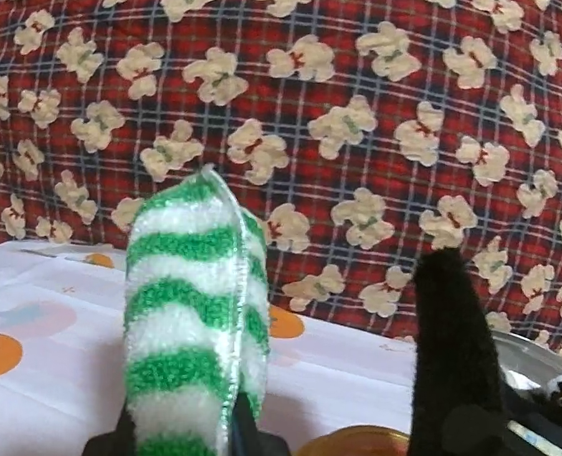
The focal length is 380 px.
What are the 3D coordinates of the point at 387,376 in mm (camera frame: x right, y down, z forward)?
(124, 155, 389)

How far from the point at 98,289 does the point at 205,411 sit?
1.294ft

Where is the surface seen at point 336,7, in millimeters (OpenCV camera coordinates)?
(81, -268, 404)

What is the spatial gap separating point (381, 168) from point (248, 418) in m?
0.395

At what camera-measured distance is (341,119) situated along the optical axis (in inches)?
17.05

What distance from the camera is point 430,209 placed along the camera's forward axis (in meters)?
0.454

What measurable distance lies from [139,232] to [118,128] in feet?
1.173

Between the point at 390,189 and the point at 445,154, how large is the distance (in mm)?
88

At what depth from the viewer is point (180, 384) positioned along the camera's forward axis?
93 millimetres

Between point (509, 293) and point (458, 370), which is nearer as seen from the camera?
point (458, 370)

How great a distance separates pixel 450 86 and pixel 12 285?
0.586 m

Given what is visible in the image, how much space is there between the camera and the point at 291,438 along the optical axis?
9.87 inches

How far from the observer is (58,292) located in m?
0.387

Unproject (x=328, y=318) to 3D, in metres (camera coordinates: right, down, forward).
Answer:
(0.067, 0.119, 0.507)

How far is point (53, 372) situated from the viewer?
0.245 m

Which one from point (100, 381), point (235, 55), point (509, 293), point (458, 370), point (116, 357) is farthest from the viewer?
point (509, 293)

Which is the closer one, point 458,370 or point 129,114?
point 458,370

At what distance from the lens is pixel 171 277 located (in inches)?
4.97

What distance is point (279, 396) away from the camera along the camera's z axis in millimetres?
305

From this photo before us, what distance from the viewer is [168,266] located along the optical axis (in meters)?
0.130

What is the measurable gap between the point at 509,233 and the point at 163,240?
0.478 metres

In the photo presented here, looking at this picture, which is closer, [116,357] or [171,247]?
[171,247]

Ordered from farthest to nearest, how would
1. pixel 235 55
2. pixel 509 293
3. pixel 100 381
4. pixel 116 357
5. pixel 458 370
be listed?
pixel 509 293, pixel 235 55, pixel 116 357, pixel 100 381, pixel 458 370
